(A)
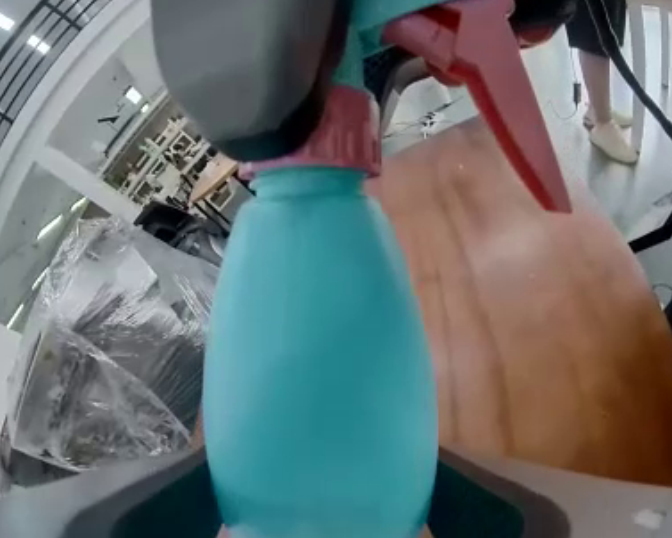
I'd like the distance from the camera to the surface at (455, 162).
0.366 metres.

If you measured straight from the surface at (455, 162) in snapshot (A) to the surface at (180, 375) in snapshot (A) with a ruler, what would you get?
0.655 metres.

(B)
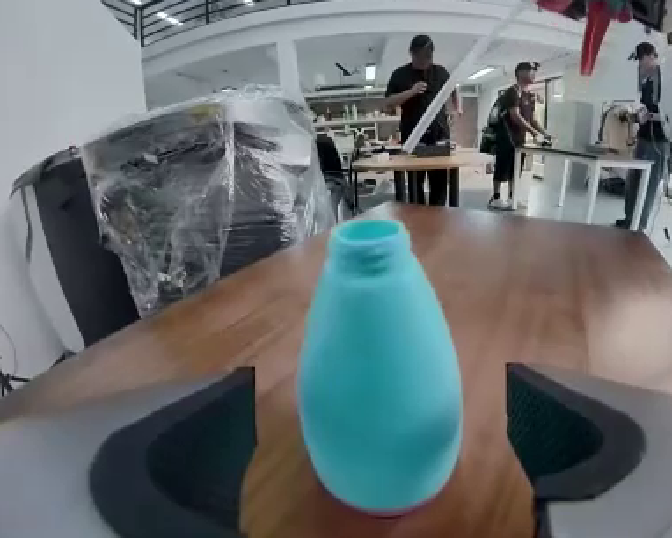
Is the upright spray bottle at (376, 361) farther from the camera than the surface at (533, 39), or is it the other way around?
The surface at (533, 39).

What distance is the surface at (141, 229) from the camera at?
0.512 metres.

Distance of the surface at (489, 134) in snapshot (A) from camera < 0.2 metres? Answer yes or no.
No.

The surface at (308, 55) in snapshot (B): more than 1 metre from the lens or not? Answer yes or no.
Yes.

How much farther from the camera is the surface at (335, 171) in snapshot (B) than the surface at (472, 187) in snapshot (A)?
1.223 metres.

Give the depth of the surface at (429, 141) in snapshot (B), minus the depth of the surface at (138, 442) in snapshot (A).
1.510 metres.

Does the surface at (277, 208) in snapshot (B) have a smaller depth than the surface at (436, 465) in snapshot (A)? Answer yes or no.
No.

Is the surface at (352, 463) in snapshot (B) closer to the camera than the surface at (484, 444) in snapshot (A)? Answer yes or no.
Yes.

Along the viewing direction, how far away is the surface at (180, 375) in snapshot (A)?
0.510 metres.

